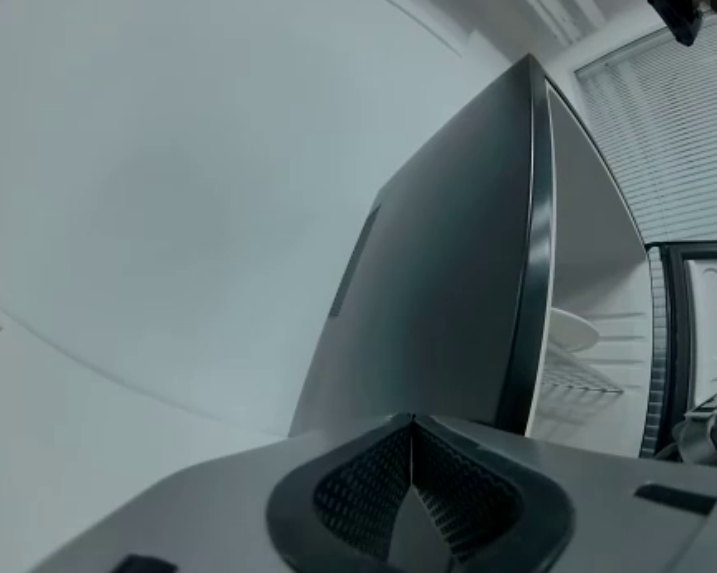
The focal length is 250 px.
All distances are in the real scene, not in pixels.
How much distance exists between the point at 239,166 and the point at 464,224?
443mm

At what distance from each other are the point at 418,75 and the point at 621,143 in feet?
2.273

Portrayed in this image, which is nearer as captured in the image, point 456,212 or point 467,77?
point 456,212

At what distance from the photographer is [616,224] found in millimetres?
243

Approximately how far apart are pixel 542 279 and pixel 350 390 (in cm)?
18.1

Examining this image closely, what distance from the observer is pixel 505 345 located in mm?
89

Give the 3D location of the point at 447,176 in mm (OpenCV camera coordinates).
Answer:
(78, -101, 206)

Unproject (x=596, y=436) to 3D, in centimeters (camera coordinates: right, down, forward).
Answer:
(35.8, 24.0, 24.2)

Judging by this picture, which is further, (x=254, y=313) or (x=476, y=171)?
(x=254, y=313)

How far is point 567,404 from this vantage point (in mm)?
310

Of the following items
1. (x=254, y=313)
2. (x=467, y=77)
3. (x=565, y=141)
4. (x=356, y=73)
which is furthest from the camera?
(x=467, y=77)

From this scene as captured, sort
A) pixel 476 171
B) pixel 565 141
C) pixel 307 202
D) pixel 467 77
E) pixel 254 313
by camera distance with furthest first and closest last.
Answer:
1. pixel 467 77
2. pixel 307 202
3. pixel 254 313
4. pixel 565 141
5. pixel 476 171

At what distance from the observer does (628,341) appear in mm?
253

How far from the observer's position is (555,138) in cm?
19.5

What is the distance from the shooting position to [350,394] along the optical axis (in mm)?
213

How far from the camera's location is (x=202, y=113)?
0.414 m

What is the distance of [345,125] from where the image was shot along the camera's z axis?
522 mm

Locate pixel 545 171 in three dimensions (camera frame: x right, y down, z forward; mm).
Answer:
(107, -70, 114)

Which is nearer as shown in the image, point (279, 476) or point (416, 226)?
point (279, 476)

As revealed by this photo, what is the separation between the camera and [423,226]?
0.211m

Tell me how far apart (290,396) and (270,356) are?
75 millimetres

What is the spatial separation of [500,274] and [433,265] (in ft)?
0.186
